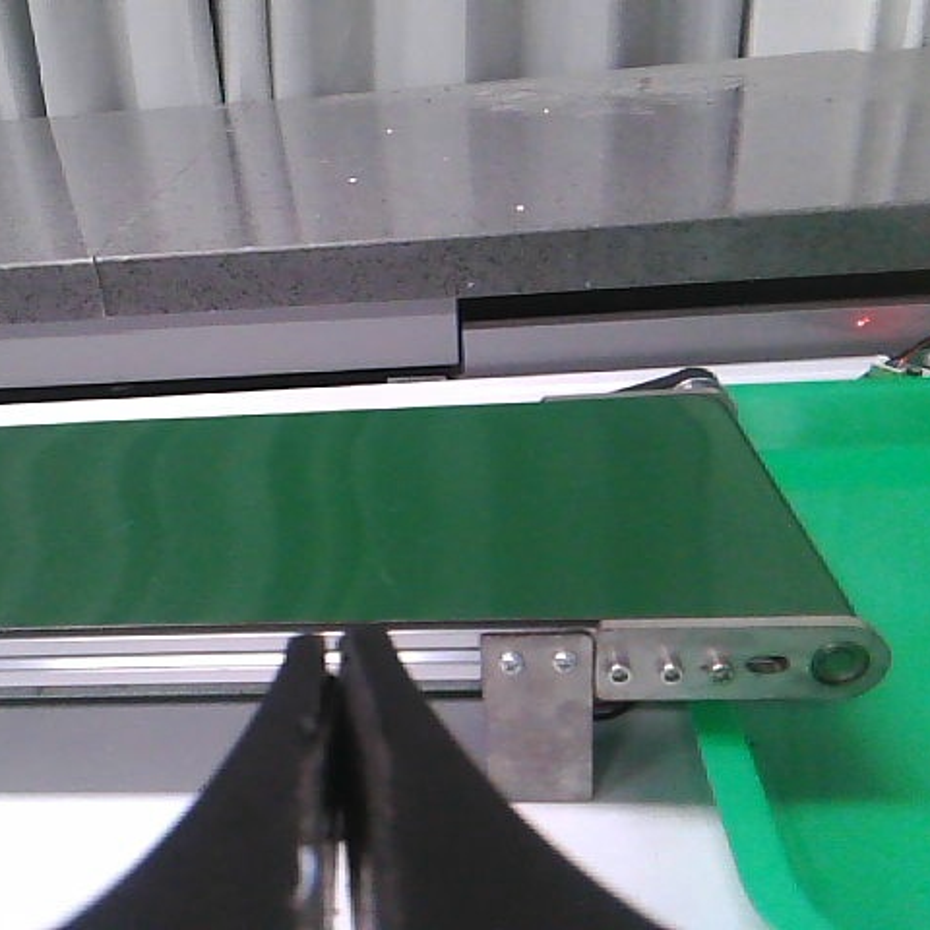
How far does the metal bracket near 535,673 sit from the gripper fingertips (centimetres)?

The fingertips are 19.1 cm from the metal bracket near 535,673.

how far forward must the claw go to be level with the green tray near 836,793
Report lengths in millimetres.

The green tray near 836,793 is 151 mm ahead.

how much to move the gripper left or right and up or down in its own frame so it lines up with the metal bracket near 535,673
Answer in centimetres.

Aligning the claw with the metal bracket near 535,673 in the end effector's frame takes 5.9 cm right and 9.8 cm down.

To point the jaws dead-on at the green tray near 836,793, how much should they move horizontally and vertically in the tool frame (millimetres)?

To center the green tray near 836,793 on the tool axis, the gripper moves 157 mm right and 141 mm down.

